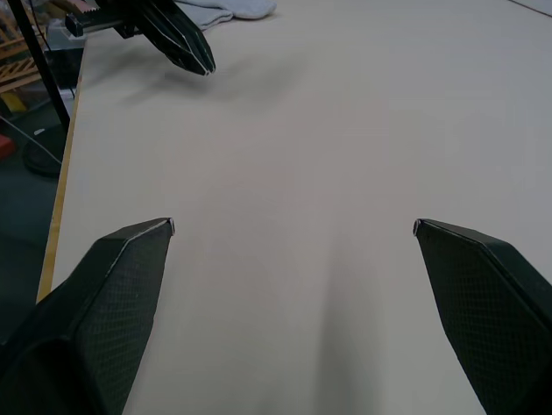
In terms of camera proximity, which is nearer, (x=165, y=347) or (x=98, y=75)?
(x=165, y=347)

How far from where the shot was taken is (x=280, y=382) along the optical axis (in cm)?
12.6

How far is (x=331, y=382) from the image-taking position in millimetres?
127

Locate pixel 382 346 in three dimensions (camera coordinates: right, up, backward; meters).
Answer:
(0.042, -0.054, -0.135)

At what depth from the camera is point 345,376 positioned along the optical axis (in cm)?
12.8

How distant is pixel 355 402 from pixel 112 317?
9.5 cm

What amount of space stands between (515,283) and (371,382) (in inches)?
3.19

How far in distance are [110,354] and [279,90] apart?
0.266 meters

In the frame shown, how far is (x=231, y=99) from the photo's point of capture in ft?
0.921

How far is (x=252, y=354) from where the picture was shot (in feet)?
0.437

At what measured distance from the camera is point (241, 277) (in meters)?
0.157

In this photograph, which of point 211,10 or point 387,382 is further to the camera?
point 211,10

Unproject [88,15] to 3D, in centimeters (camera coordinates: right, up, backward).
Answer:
(-14.4, 14.7, -26.1)

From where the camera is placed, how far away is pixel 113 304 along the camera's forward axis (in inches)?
2.55

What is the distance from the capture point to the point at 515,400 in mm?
61

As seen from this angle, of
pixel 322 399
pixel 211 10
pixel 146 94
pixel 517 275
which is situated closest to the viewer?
pixel 517 275

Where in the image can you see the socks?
(229,7)

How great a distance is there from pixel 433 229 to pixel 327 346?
0.227 ft
